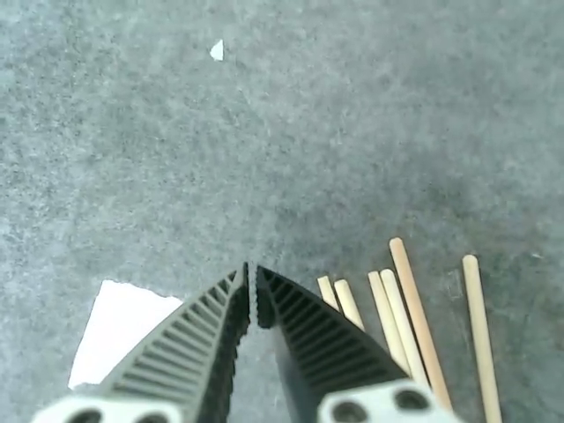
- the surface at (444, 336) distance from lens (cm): 17.0
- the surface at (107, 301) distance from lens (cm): 17.4
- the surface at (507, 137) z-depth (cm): 17.1
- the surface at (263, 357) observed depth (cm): 17.2
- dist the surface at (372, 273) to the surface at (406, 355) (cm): 3.6
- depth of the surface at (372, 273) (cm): 16.8
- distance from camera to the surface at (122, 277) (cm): 17.5
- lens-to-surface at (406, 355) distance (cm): 16.5
